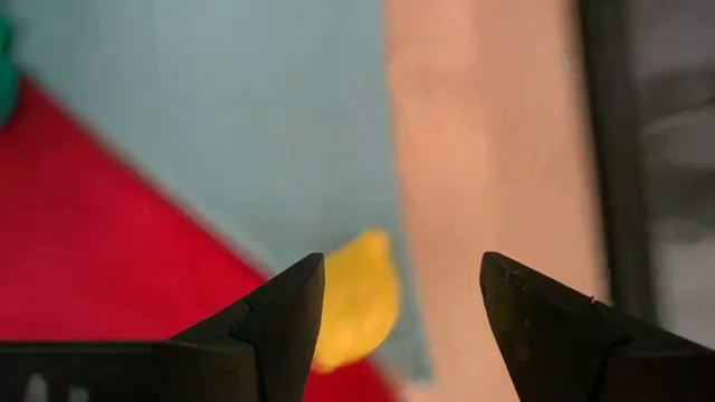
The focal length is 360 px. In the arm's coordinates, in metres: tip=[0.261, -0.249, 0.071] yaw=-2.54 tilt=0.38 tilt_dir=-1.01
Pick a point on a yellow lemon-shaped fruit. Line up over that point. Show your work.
Yellow lemon-shaped fruit: at (354, 302)
Going straight down, the gripper lands at: (382, 252)
Error right in the image ~ -0.012 m
Error up in the image ~ -0.020 m
Image right, in the arm's axes = (cos(yaw), sin(yaw)) = (cos(-2.54), sin(-2.54)) = (-0.824, -0.566)
Image up, in the arm's axes = (-sin(yaw), cos(yaw)) = (0.566, -0.824)
Move = error right * image right + error up * image up = -0.012 * (-0.824, -0.566) + (-0.020) * (0.566, -0.824) = (-0.001, 0.023) m
New position = tip + move = (0.261, -0.249) + (-0.001, 0.023) = (0.260, -0.226) m
Distance to move = sqrt((-0.001)**2 + 0.023**2) = 0.023 m
Lined up to begin with (within 0.02 m)? 0.023 >= 0.02, so no
